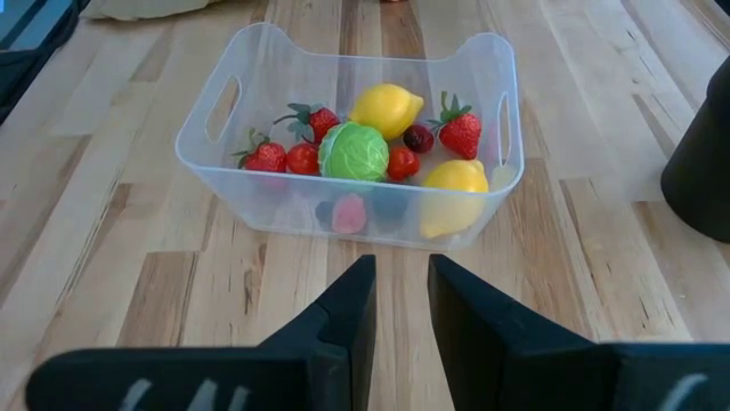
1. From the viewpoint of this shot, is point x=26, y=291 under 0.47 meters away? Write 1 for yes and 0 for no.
1
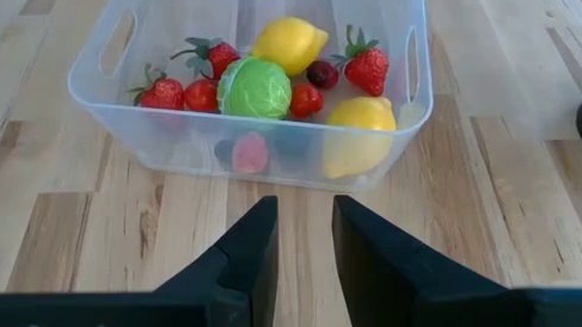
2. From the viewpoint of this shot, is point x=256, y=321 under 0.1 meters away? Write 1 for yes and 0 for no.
1
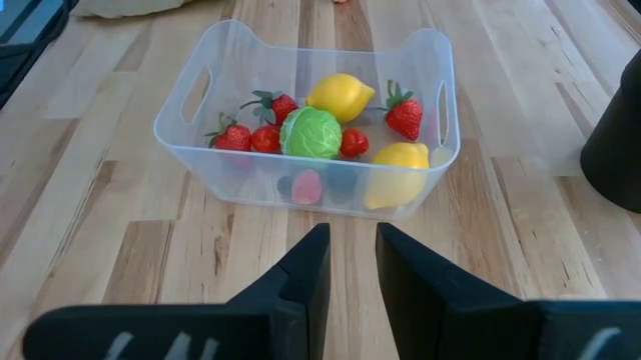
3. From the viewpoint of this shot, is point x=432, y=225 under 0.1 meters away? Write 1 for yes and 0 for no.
0
